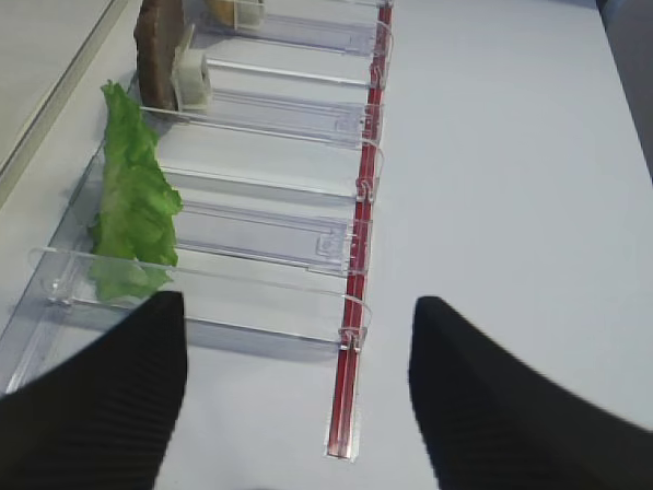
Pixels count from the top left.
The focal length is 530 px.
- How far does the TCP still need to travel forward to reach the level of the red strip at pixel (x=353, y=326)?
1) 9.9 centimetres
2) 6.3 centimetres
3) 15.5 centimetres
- 3)
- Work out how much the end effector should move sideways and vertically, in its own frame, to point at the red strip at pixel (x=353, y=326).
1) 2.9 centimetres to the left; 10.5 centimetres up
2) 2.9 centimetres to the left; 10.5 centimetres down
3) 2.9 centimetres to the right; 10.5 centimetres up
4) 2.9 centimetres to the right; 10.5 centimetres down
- 4)
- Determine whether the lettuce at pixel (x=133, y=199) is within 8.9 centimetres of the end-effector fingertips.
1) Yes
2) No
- 2)
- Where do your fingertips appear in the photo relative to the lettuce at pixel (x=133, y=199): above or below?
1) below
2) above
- 1)
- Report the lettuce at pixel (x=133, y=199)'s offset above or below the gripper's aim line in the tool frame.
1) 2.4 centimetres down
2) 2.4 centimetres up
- 1)
